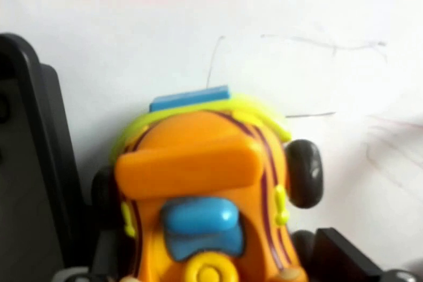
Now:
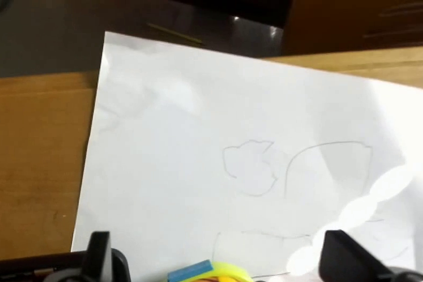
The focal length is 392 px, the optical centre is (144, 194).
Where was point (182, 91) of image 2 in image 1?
out of view
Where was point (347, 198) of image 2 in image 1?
out of view
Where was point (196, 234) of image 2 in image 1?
[183, 37]
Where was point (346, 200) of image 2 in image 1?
out of view
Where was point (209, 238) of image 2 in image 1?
[204, 46]
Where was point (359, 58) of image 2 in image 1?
out of view
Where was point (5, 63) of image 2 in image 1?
out of view
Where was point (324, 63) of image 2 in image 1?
out of view
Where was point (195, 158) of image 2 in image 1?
out of view
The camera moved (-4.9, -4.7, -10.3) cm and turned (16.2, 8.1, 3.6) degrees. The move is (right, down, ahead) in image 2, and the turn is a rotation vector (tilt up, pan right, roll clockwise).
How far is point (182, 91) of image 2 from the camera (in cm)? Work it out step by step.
In image 1: out of view, so can't triangulate
Depth by eye ≈ 27.4 cm
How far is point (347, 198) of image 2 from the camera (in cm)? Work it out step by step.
In image 1: out of view, so can't triangulate
Depth by eye ≈ 27.5 cm
